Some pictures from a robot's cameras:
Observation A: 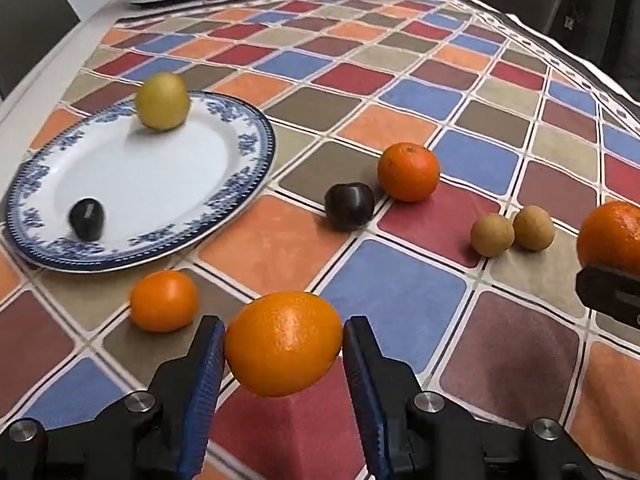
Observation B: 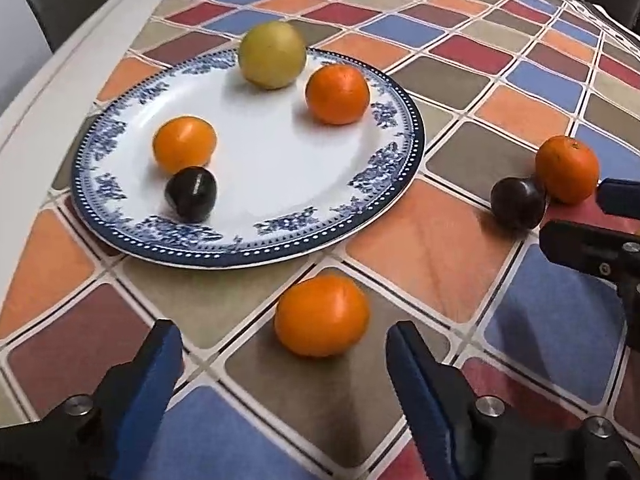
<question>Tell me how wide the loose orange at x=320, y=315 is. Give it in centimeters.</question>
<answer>3.7 centimetres</answer>
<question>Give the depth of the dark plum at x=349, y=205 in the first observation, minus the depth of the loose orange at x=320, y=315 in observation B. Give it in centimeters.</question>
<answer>8.9 centimetres</answer>
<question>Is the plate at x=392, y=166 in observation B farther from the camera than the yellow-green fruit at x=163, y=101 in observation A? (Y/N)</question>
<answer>N</answer>
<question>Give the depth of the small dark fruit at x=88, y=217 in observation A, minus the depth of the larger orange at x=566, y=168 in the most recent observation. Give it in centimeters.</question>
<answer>5.3 centimetres</answer>
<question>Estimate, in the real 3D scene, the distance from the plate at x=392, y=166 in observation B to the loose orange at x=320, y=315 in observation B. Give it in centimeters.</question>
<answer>10.0 centimetres</answer>
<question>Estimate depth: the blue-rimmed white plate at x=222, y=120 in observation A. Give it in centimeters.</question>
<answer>32.5 centimetres</answer>
